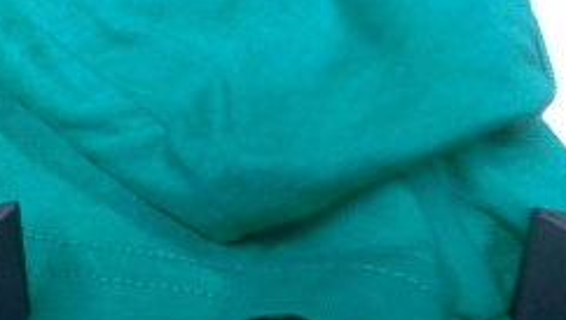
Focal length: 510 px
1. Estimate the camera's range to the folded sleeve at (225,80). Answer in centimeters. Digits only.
11
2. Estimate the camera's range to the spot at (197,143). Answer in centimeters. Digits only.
9
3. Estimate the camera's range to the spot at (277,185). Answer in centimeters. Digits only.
9
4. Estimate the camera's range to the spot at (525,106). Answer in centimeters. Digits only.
10
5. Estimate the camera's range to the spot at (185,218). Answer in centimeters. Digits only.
9
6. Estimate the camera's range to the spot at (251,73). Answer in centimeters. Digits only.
11
